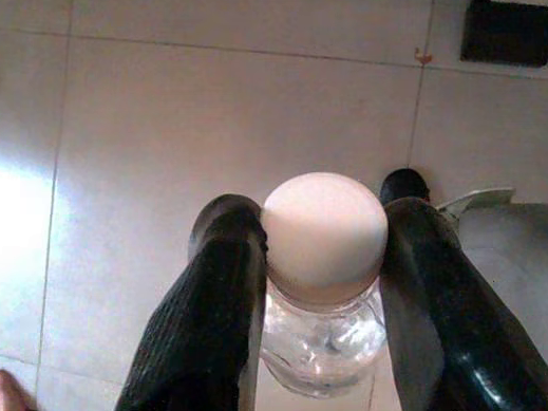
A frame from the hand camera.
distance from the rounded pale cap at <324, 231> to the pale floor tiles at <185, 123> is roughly 61 centimeters
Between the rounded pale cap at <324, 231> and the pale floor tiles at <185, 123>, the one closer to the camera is the rounded pale cap.
